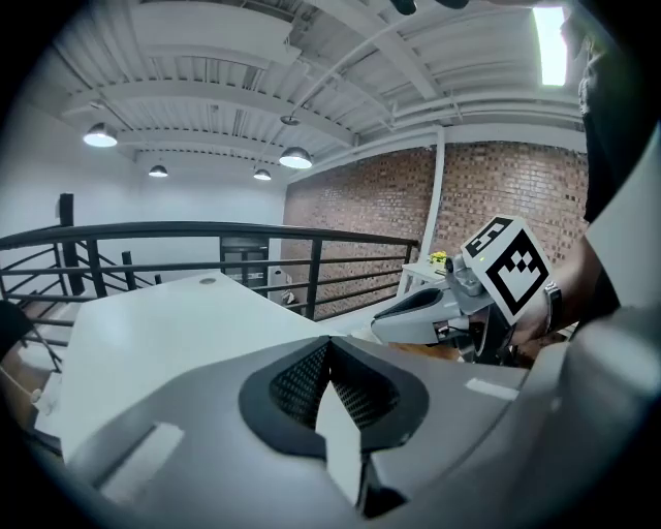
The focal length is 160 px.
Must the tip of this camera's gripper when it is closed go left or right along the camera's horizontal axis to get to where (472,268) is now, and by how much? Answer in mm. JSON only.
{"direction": "right", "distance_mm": 111}

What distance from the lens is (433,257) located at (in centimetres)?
140.7

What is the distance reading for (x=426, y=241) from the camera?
1837 mm

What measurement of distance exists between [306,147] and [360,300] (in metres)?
4.223

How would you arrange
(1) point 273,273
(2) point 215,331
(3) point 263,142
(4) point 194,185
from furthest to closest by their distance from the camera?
(1) point 273,273, (4) point 194,185, (3) point 263,142, (2) point 215,331

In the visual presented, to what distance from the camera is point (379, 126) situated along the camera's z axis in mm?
2424

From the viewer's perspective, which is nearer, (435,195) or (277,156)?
(435,195)

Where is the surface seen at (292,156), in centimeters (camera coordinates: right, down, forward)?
(-55.2, -155.5, 202.5)

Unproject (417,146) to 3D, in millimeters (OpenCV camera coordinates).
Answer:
(1335, -1778, 1899)

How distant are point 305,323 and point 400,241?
66.73 inches

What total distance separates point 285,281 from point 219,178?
440.5 cm

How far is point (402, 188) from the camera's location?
2222mm

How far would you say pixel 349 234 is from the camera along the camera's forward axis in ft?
4.125

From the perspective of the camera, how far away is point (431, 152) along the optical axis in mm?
1768

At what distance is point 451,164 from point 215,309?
268.3cm

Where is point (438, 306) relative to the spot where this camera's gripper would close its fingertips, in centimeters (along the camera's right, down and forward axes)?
(10.0, -0.9, 2.7)

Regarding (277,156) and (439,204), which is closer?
(439,204)

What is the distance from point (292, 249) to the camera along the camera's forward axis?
5.494m

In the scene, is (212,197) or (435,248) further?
(212,197)

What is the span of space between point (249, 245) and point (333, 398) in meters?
5.987

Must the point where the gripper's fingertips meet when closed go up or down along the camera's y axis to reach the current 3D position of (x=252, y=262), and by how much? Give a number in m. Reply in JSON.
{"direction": "up", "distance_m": 0.049}

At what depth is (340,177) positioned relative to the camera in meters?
3.435

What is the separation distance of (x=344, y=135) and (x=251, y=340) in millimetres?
3721

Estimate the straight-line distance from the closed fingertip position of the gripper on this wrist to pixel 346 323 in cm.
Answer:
137.0

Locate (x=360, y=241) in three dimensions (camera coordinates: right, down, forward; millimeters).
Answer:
(272, -187, 1376)

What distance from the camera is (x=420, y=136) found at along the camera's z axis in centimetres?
182.2

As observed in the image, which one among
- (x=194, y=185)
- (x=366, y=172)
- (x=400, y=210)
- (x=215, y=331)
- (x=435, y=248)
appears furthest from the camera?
(x=194, y=185)
